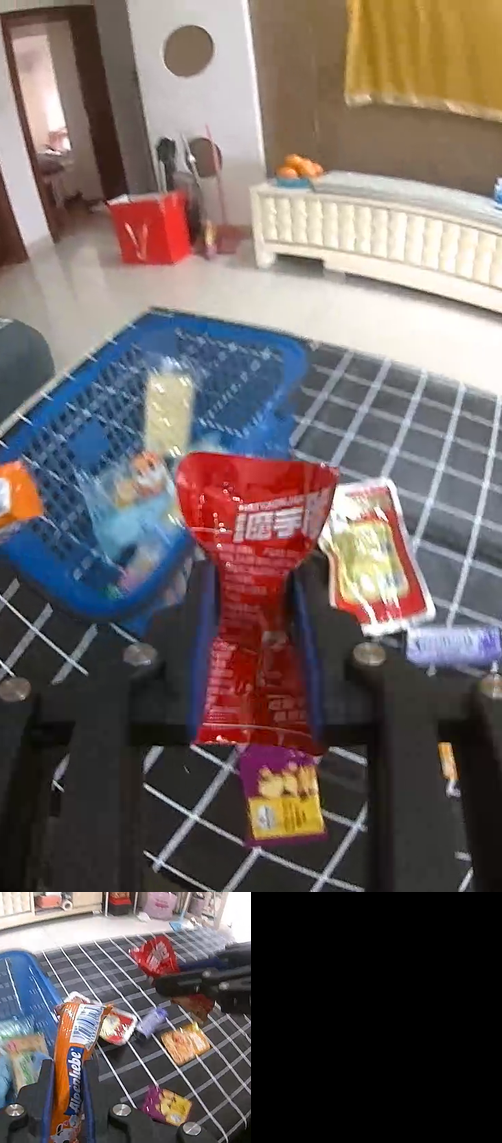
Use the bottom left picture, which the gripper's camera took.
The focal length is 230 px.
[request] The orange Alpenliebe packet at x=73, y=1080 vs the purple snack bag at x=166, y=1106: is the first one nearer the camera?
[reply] yep
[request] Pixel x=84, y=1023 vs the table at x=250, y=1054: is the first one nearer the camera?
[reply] yep
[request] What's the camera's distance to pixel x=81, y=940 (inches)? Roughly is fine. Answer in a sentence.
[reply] In camera coordinates, pixel x=81, y=940 has a depth of 58 in.
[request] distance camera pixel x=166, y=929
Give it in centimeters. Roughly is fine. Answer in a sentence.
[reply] In camera coordinates, pixel x=166, y=929 has a depth of 181 cm.
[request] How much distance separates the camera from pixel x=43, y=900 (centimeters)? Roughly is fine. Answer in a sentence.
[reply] Along the camera's viewing axis, pixel x=43, y=900 is 146 cm out.
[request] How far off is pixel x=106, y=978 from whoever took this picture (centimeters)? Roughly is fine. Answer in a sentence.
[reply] Pixel x=106, y=978 has a depth from the camera of 51 cm.
